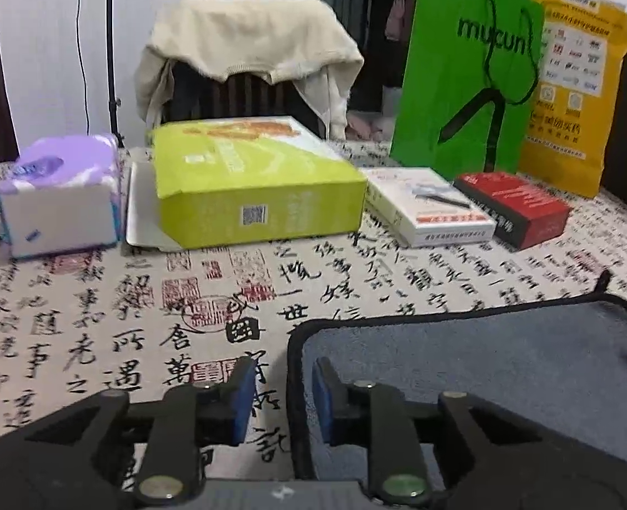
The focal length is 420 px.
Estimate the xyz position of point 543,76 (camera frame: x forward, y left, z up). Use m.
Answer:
(0.500, -0.341, 0.261)

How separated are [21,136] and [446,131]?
1124mm

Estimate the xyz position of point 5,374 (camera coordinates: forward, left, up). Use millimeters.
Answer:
(187, 180, -70)

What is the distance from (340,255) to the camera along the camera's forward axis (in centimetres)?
33.5

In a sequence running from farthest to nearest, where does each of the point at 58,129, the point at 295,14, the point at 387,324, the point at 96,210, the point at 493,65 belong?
the point at 58,129 → the point at 295,14 → the point at 493,65 → the point at 96,210 → the point at 387,324

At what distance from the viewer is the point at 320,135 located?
1.307 meters

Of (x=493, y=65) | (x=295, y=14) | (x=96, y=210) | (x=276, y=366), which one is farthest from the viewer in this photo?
(x=295, y=14)

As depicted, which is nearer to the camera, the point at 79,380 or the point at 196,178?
the point at 79,380

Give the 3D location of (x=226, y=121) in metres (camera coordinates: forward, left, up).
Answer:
(0.469, 0.101, 0.159)

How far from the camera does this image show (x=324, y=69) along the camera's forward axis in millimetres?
1202

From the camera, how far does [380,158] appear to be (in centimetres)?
56.7

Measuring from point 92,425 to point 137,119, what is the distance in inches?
64.79

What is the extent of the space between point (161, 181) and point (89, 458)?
0.279 meters

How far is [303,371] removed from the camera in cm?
20.4

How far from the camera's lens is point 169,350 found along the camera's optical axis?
0.228 m

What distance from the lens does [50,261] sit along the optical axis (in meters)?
0.285

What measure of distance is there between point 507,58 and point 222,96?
91.8 cm

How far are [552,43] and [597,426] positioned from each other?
52.1cm

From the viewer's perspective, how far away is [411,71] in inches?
19.58

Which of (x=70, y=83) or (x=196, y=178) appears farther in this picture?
(x=70, y=83)

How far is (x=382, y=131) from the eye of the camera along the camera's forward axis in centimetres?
293.4

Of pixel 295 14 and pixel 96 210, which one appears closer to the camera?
pixel 96 210

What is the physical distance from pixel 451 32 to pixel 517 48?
0.107 metres
